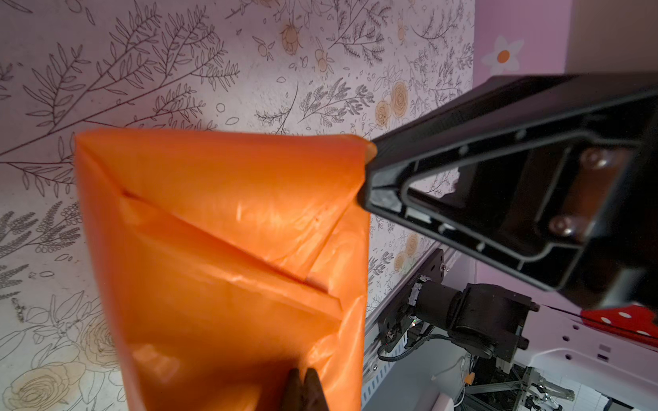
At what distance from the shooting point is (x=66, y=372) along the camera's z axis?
0.435 ft

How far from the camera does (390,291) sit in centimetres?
38.5

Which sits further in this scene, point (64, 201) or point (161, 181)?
point (64, 201)

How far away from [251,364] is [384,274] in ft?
1.021

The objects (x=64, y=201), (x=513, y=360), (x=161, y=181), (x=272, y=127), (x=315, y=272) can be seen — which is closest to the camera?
(x=161, y=181)

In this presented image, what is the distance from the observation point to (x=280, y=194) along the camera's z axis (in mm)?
72

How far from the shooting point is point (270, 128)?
0.214 m

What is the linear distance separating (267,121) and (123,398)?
8.12 inches

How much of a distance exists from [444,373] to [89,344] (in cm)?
69.2

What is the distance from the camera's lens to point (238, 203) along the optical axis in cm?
6.8

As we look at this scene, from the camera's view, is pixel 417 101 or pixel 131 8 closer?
pixel 131 8

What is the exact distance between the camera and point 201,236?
0.212 feet

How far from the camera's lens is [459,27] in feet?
1.433

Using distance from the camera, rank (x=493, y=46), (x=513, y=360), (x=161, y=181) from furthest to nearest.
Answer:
1. (x=493, y=46)
2. (x=513, y=360)
3. (x=161, y=181)

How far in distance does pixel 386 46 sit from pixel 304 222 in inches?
11.60

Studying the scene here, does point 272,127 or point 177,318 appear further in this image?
point 272,127

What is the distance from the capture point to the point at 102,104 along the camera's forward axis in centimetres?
13.6

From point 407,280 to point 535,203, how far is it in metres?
0.342

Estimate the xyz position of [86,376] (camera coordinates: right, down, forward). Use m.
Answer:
(-0.145, 0.095, 0.139)

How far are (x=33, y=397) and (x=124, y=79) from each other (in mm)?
170

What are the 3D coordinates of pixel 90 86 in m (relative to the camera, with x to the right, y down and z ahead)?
(-0.124, -0.058, 0.132)

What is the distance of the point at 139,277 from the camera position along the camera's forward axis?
5.9 centimetres

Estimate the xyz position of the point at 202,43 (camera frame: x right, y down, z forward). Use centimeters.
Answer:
(-8.1, -9.6, 17.1)
